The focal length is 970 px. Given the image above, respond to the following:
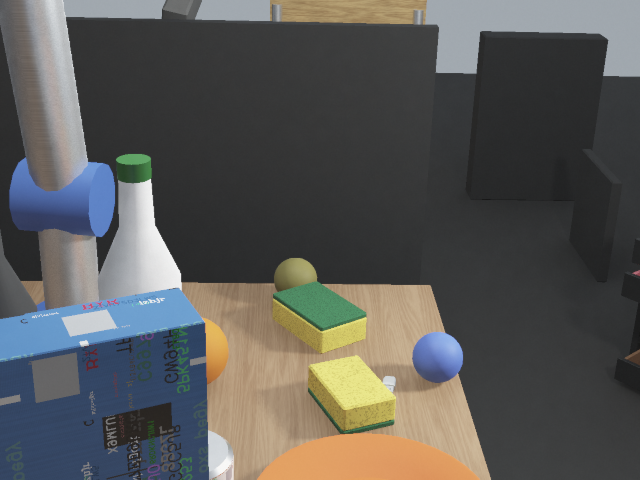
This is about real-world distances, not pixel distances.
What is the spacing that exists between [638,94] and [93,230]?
454.2 cm

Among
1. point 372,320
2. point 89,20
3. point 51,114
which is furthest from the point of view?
point 89,20

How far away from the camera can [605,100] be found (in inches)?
195.66

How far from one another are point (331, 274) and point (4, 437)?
93.1 cm

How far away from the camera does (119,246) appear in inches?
33.94

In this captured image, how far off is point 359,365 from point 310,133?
1.489 ft

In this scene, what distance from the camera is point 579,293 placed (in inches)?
113.74

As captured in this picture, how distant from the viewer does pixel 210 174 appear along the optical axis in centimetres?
141.6

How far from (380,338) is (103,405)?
61.4 cm

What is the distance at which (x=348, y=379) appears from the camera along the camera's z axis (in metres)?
1.025

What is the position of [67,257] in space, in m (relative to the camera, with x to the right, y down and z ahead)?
(-0.283, 0.020, 1.084)

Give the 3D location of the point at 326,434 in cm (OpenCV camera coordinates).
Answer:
(0.7, 20.0, 99.2)

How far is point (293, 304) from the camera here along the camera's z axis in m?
1.176

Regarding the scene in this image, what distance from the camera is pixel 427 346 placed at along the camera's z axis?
106.5 centimetres

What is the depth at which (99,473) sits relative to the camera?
621mm

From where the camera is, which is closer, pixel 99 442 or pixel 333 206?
pixel 99 442

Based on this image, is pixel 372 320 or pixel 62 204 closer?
pixel 62 204

